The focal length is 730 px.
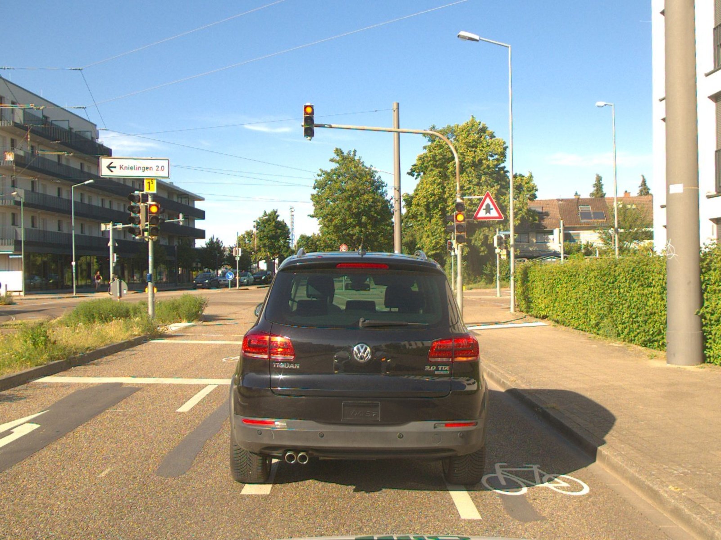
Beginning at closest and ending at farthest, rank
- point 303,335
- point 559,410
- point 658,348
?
point 303,335 → point 559,410 → point 658,348

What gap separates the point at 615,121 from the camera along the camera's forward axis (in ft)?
103

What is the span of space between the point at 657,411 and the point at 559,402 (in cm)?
103

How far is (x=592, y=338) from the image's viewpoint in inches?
597

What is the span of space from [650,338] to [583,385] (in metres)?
4.76

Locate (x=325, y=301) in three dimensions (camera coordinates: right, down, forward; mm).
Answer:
(-228, 196, 4745)

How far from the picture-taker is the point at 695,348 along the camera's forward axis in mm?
10586

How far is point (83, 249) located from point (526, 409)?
6630 centimetres

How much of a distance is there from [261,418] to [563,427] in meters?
3.76

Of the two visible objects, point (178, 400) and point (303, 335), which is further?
point (178, 400)

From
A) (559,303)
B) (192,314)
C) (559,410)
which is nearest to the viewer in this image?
(559,410)

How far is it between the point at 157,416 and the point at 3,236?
2239 inches

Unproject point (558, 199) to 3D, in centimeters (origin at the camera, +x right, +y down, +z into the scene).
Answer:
(2093, -712, 7657)

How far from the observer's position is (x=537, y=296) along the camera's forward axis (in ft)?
68.0

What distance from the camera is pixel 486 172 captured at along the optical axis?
50901mm

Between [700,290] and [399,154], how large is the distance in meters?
41.9

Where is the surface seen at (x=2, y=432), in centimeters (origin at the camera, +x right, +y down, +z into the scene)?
(-336, 146, 691)

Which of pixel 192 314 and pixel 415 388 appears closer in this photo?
pixel 415 388

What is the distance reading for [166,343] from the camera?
15.3 meters

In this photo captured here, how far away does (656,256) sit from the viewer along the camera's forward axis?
1287 cm

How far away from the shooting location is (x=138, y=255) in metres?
75.3

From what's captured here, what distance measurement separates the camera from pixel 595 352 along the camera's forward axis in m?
12.6

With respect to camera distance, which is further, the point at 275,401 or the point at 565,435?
the point at 565,435
